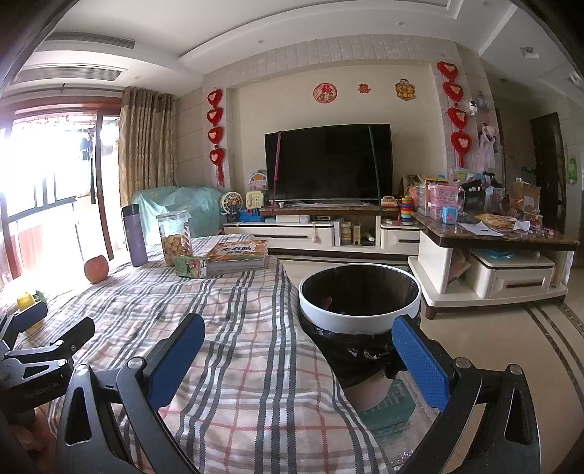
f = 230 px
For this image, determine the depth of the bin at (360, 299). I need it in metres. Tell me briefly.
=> 0.44 m, roughly.
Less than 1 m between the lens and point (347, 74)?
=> no
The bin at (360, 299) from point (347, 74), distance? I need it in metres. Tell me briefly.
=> About 2.33 m apart.
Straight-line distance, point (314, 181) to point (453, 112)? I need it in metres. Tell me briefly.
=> Best guess: 1.55 m.
